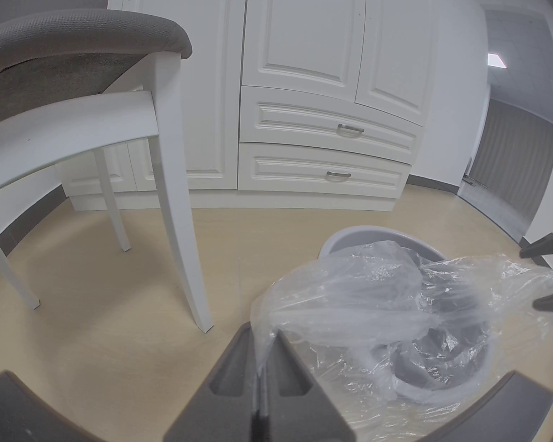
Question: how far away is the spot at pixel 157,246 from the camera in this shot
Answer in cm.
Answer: 48.8 cm from the camera.

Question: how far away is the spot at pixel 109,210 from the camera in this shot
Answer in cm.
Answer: 36.2 cm from the camera.

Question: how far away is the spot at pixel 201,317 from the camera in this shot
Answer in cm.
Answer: 27.7 cm from the camera.

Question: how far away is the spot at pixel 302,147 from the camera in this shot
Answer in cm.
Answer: 64.0 cm from the camera.

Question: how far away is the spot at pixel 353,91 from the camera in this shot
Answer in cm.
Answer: 55.8 cm from the camera.

